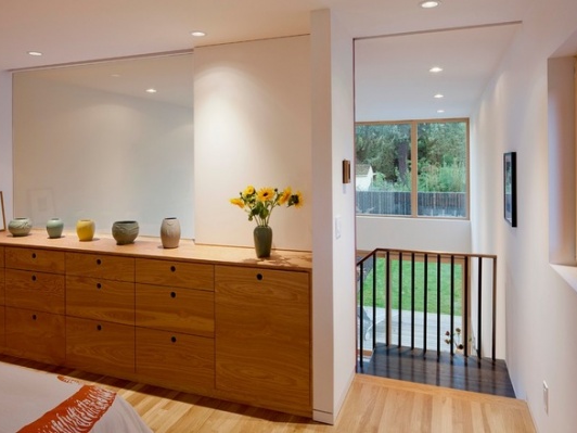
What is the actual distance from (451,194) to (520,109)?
18.4ft

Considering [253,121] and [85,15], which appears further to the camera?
[253,121]

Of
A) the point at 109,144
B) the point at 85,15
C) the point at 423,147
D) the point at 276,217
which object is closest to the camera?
the point at 85,15

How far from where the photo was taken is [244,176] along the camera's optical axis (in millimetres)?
3246

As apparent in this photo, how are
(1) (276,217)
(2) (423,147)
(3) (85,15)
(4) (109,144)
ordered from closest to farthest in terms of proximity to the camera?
(3) (85,15) < (1) (276,217) < (4) (109,144) < (2) (423,147)

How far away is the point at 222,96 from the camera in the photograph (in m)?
3.27

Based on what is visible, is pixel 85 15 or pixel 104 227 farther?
pixel 104 227

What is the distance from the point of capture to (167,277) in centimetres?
301

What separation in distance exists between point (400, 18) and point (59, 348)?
3187 millimetres

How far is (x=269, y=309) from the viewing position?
277cm

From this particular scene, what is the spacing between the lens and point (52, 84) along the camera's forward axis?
402 centimetres

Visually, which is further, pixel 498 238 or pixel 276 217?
pixel 498 238

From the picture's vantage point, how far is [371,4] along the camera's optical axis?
2480mm

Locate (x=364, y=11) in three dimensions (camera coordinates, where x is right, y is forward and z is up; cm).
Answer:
(42, 258, 112)

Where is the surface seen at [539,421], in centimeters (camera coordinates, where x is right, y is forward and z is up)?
(133, 251, -108)

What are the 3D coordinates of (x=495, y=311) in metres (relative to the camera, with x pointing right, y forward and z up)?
(1.90, 4.37, -0.88)

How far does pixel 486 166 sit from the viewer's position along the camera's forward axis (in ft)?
17.6

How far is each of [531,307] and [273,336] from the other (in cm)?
151

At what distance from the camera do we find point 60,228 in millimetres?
3739

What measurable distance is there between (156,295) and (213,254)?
1.48 feet

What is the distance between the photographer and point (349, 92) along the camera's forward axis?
3.01 m

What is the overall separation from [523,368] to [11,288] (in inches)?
144

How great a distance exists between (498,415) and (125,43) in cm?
335
